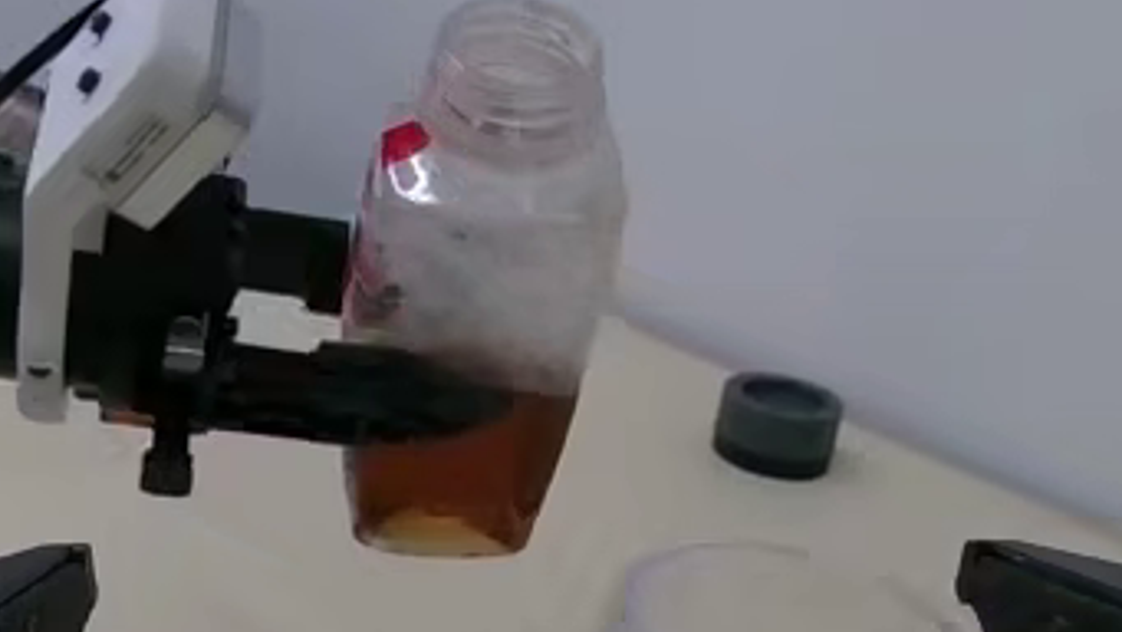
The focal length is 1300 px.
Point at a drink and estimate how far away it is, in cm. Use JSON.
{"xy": [462, 495], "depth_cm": 32.9}
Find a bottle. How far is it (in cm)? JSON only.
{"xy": [491, 215], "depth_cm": 27.3}
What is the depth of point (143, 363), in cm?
29.2
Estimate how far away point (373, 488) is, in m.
0.333
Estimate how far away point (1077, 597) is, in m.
0.088
